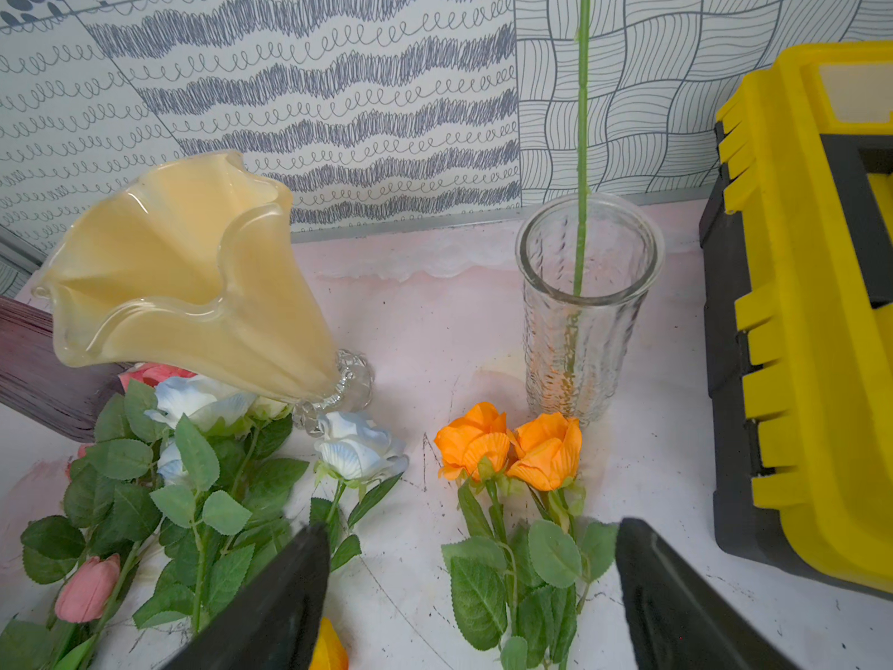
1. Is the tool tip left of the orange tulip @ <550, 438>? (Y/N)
Y
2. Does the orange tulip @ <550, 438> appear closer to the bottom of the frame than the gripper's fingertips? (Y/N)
N.
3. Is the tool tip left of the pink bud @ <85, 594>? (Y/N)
N
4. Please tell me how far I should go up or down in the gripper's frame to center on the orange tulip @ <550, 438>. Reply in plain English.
Move 4.9 inches down.
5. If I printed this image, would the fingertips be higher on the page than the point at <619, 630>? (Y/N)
Y.
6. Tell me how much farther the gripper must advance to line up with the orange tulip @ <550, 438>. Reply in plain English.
Roughly 6.9 inches ahead of the tips.
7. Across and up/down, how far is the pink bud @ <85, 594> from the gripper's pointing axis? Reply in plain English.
It's 12.6 inches left and 9.3 inches down in the gripper's frame.
